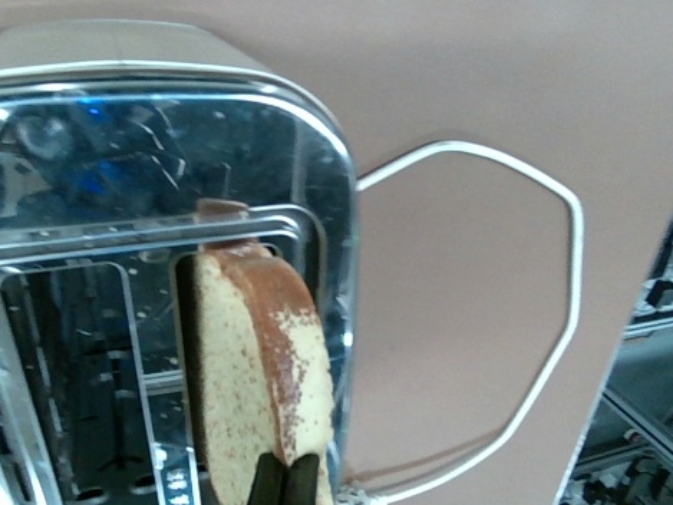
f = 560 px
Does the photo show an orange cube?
nope
Where in the image do you see a bread slice, and how far from the camera (in cm)? Don't guess: give "n/a" if it isn't shown.
(260, 369), 15.1 cm
